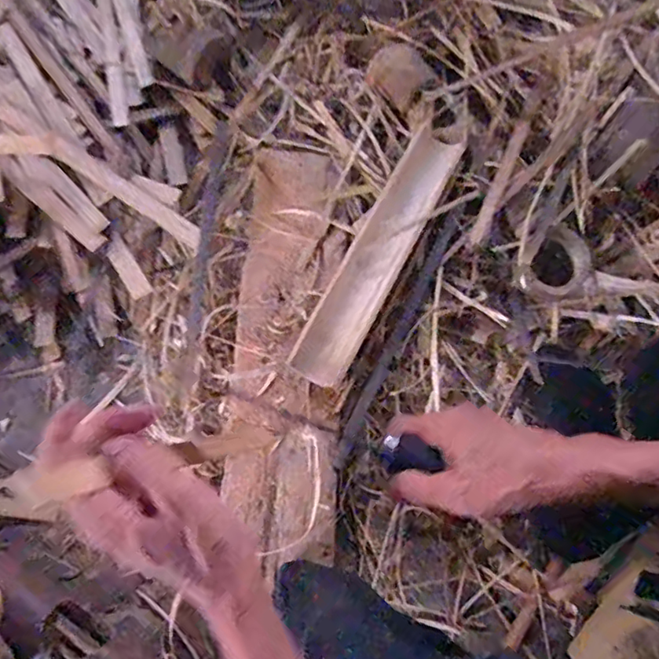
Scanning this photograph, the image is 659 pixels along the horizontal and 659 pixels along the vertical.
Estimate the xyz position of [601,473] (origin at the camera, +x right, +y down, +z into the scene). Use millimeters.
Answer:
(168, 89, 346)

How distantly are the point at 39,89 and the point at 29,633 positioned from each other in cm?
62.9

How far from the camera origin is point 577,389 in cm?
63.6

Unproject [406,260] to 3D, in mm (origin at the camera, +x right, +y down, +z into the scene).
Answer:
(88, -78, 653)

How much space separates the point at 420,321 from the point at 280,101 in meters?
0.358

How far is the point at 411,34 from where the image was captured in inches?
30.45

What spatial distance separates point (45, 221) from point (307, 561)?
18.99 inches

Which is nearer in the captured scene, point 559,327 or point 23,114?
point 559,327

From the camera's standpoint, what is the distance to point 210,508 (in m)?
0.333

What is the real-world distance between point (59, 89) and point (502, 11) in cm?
58.3

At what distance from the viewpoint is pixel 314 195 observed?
27.25 inches

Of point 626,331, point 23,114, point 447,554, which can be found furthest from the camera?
point 23,114

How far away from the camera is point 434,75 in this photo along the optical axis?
75.0cm

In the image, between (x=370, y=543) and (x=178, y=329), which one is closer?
(x=370, y=543)

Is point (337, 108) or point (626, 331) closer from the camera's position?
point (626, 331)

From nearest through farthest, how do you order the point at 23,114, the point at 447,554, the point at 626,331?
the point at 447,554
the point at 626,331
the point at 23,114

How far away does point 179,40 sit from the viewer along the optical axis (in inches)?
31.33

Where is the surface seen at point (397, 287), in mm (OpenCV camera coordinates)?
(78, -47, 650)

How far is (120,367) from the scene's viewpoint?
0.680 meters

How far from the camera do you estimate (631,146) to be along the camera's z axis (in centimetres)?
65.0

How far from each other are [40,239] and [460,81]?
555mm

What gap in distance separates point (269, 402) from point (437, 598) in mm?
272

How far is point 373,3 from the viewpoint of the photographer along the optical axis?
0.791 meters
